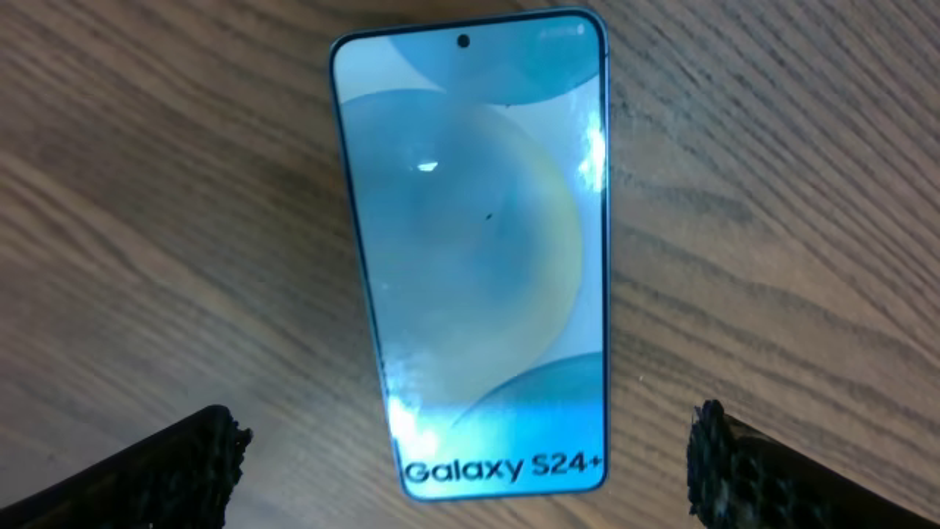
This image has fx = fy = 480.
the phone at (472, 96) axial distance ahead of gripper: 0.067m
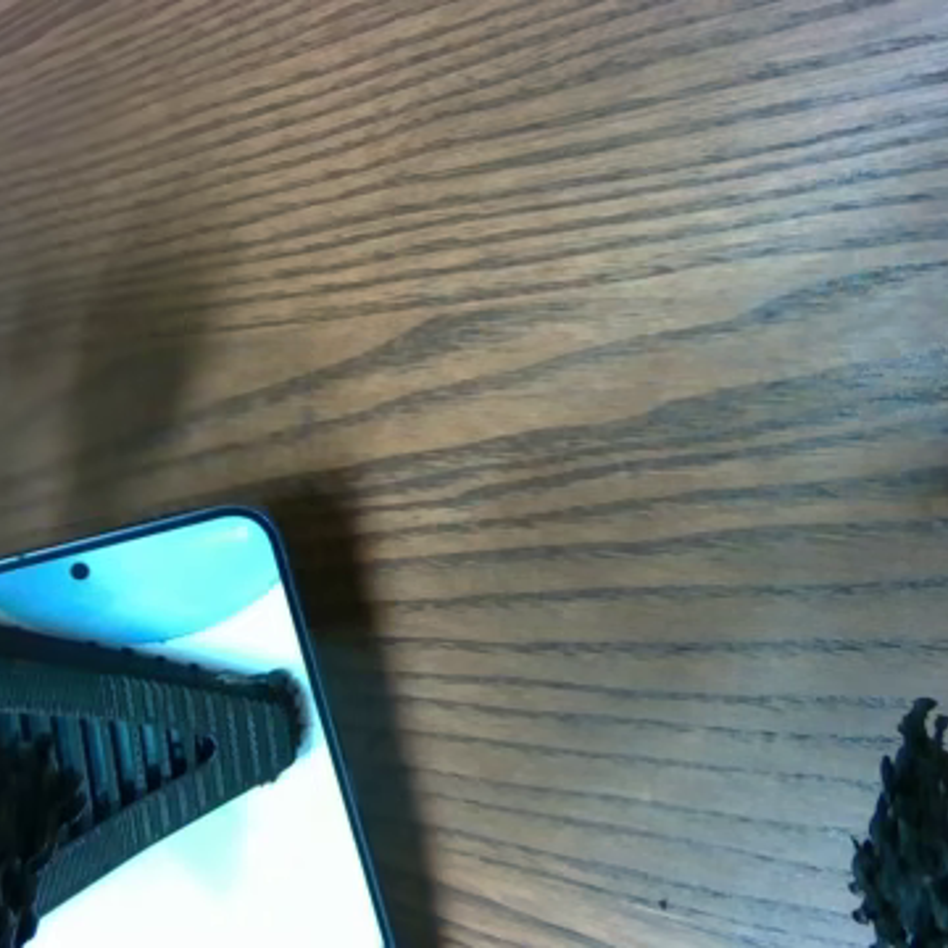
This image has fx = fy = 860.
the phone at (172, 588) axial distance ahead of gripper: 0.072m
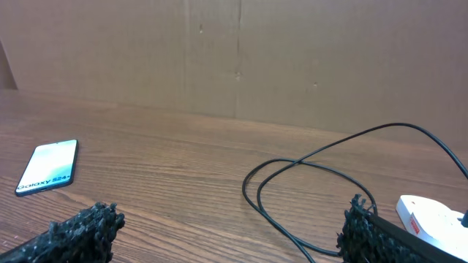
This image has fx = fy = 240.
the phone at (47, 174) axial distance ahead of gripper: 0.258m
